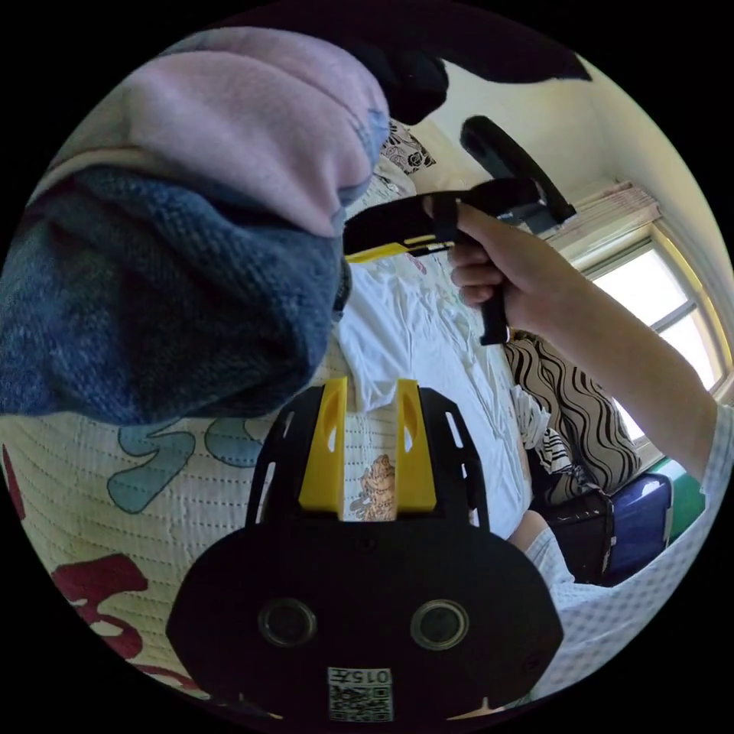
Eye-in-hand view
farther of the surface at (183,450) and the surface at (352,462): the surface at (352,462)
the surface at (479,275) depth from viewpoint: 143mm
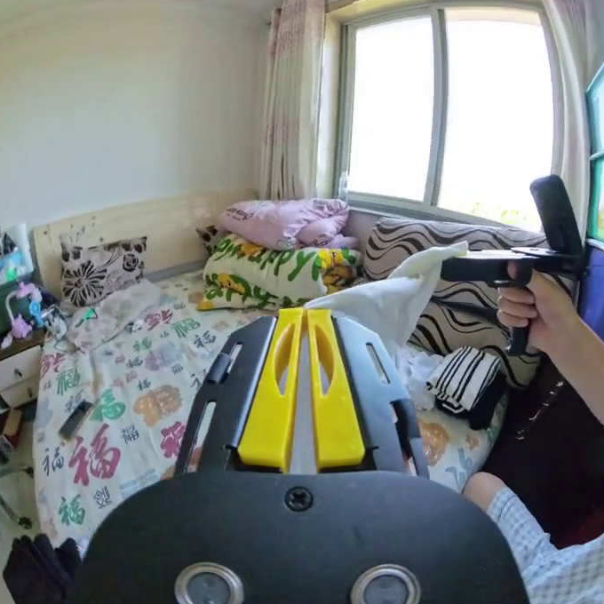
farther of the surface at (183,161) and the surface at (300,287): the surface at (183,161)
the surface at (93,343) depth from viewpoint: 1394mm
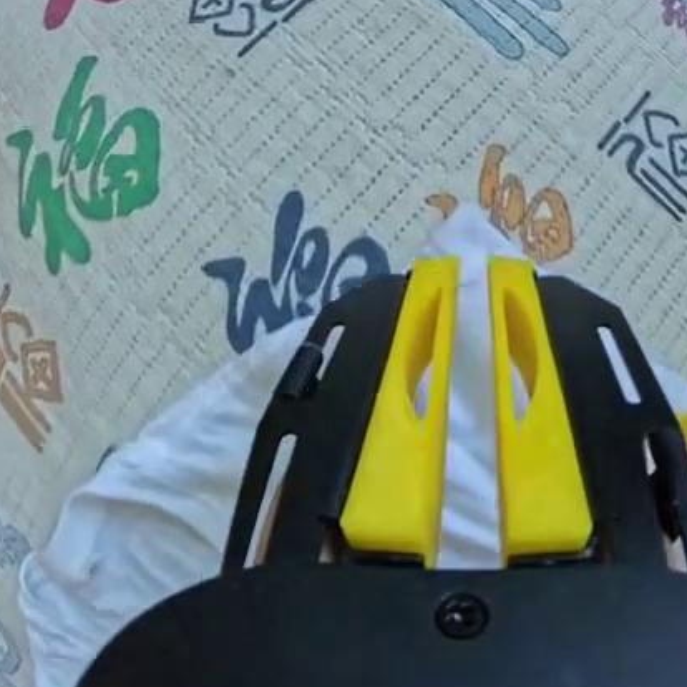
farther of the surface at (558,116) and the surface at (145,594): the surface at (145,594)
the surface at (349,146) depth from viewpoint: 299mm
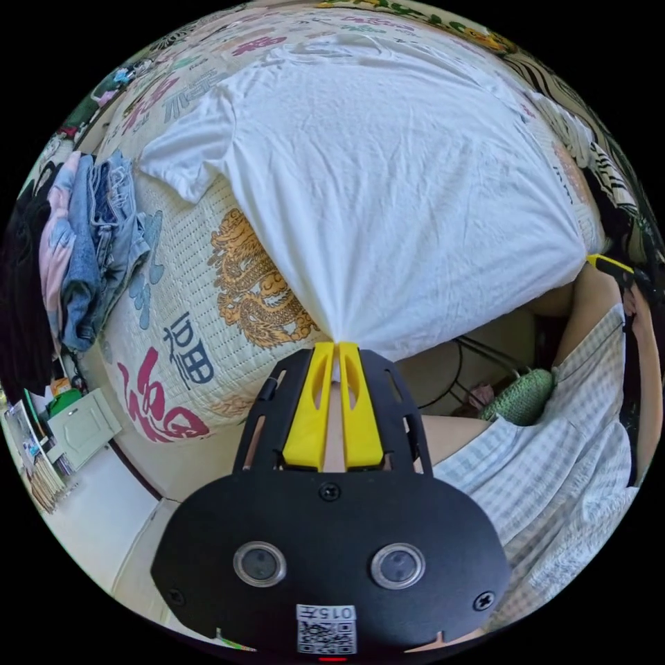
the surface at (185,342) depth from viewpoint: 295mm
